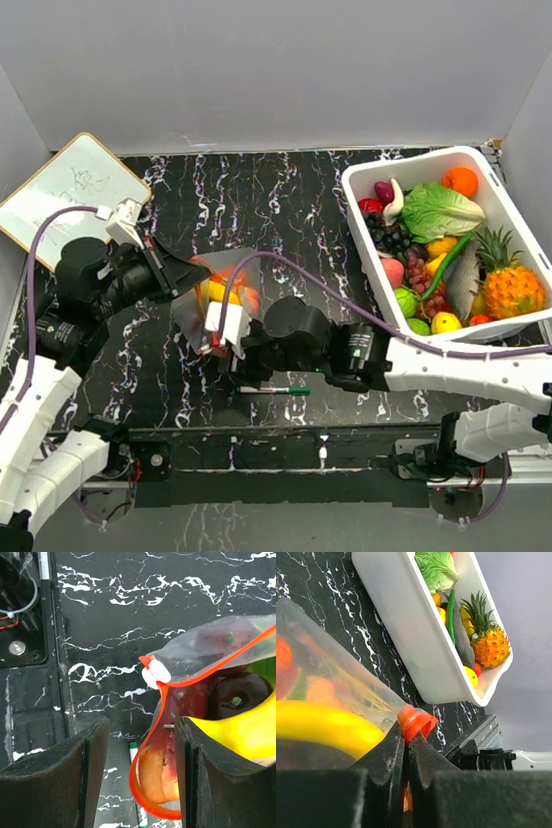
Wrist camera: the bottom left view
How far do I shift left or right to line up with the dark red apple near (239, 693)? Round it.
7 cm right.
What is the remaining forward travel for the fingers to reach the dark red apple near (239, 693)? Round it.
About 4 cm.
